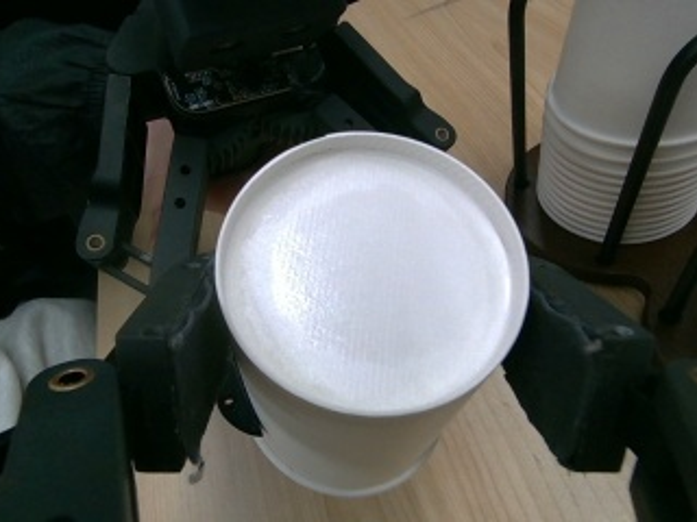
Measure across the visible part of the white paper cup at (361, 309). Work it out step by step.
Physical size ≈ 5.1 cm
Edges: (231, 208), (470, 393)
Size in the image = √((470 − 231)² + (393 − 208)²) = 302 px
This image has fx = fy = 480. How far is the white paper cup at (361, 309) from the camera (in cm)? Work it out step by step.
Distance = focal length × physical size ÷ size in the image = 480 × 5.1 ÷ 302 = 8.1 cm
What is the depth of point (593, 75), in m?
0.18
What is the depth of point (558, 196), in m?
0.24
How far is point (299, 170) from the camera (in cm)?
9.1
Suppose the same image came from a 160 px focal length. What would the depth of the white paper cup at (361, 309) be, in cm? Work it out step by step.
Distance = focal length × physical size ÷ size in the image = 160 × 5.1 ÷ 302 = 2.7 cm
